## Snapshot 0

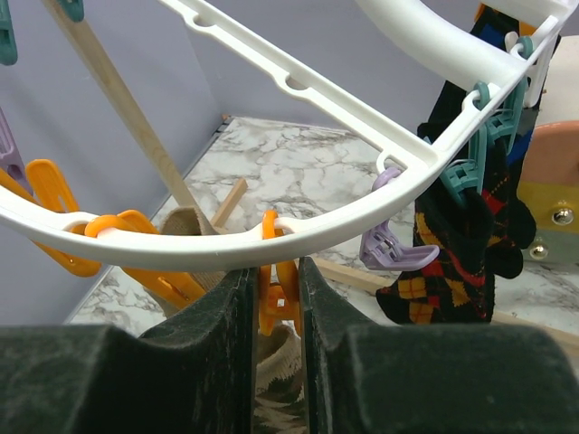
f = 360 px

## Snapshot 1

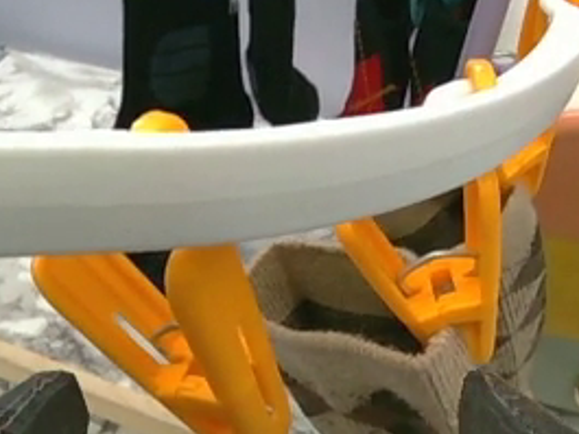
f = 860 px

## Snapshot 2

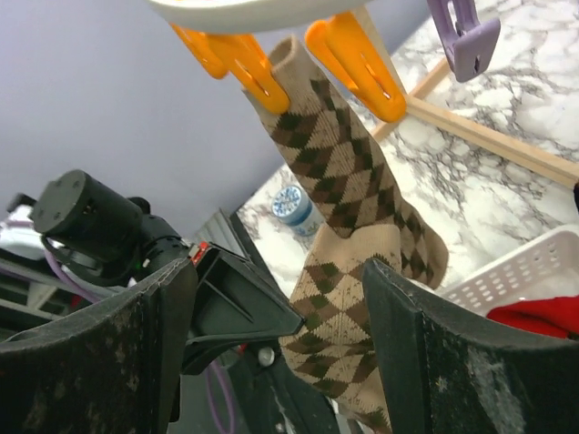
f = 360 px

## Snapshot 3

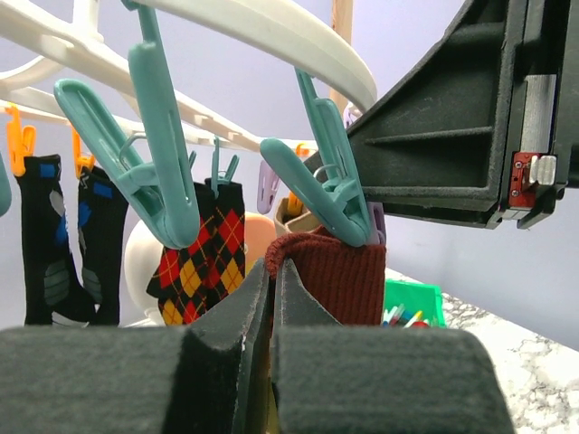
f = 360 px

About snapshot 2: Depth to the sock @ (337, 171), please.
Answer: Close to 24.1 cm.
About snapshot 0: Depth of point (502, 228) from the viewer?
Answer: That's 29.0 cm.
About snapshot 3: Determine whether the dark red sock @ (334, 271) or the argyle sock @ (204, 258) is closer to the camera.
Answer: The dark red sock, it seems.
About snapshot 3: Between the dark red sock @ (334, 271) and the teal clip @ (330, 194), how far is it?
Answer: My estimate is 3.2 cm.
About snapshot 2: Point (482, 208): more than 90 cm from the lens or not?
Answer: No
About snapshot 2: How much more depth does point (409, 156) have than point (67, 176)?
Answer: Something like 30.4 cm.
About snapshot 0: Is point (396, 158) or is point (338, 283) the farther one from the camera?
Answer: The more distant is point (338, 283).
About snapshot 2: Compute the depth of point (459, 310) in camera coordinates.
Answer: Looks like 8.7 cm.
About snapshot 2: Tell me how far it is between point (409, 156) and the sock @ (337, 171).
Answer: About 38.6 cm.
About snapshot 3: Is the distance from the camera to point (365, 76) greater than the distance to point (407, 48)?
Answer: No
